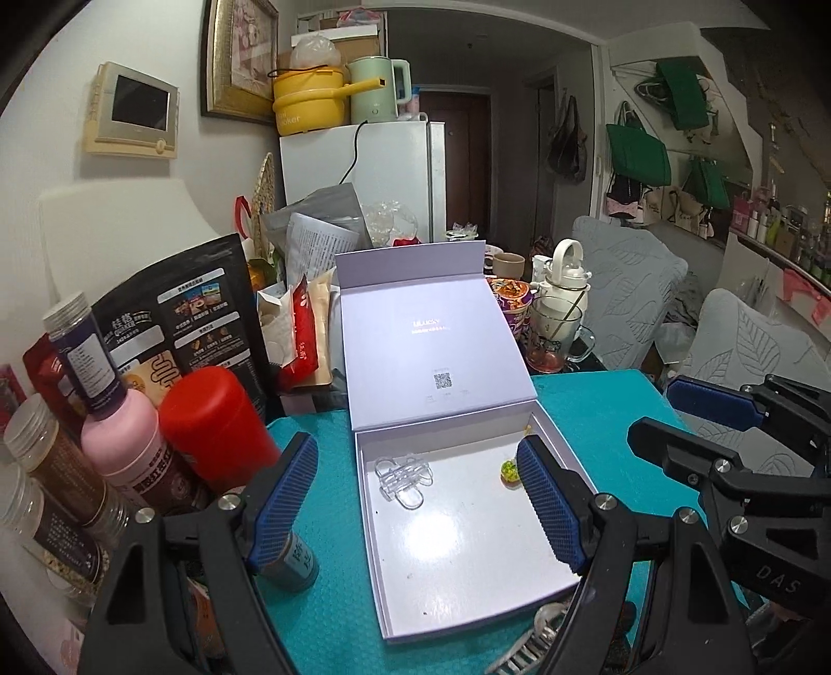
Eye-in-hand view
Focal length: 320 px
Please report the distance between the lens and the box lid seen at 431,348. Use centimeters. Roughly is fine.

Maybe 40 cm.

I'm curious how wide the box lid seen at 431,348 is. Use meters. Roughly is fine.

Roughly 0.22 m.

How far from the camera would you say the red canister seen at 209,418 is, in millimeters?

238 mm or so.

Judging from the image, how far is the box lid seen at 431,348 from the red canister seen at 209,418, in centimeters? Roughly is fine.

27 cm or so.

